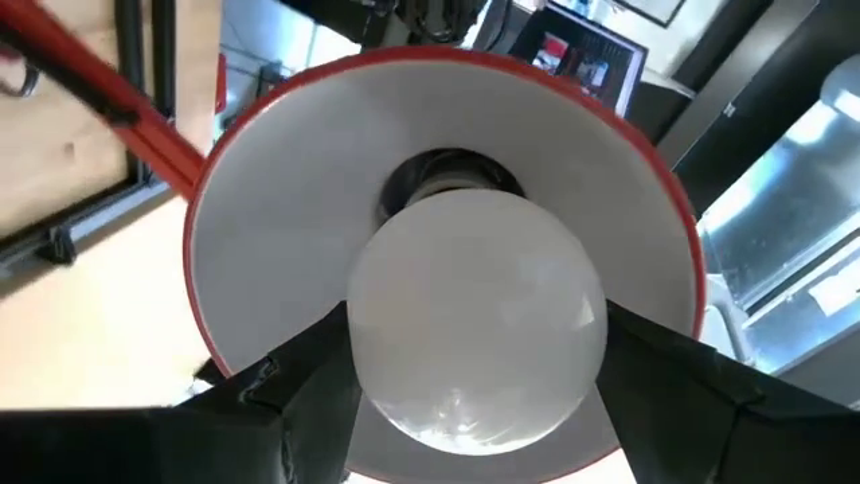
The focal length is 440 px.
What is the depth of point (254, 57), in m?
2.071
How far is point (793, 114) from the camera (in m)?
2.606
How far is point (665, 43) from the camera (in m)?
2.601
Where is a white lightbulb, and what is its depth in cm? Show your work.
Location: (470, 316)
Edges: (477, 188), (477, 455)
Span in the image = 455 - 188 = 267 px
True span ≈ 5.4 cm
Depth = focal length · true span / span in the image = 440 · 5.4 / 267 = 8.9 cm
